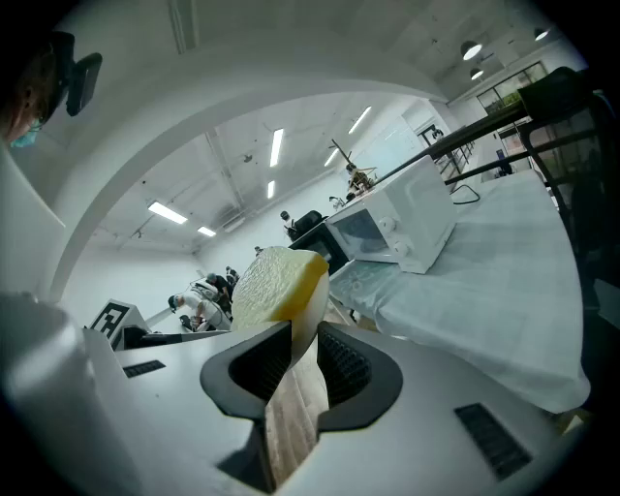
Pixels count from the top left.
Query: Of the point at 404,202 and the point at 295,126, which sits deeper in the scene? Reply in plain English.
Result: For the point at 404,202 versus the point at 295,126, the deeper object is the point at 295,126.
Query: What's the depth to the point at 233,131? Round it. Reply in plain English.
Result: The depth at the point at 233,131 is 2.3 m.
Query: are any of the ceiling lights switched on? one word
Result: Yes
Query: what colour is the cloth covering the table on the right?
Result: white
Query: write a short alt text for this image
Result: Wide-angle view of a gripper holding a pale yellow item in a bright indoor workspace.
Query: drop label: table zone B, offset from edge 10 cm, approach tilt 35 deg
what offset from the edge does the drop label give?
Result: 10 cm
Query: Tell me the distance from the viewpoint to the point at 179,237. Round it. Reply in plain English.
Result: The estimated depth of the point at 179,237 from the camera is 3.9 m.
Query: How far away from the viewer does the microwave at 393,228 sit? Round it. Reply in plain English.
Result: The z-distance from the camera to the microwave at 393,228 is 0.3 m.
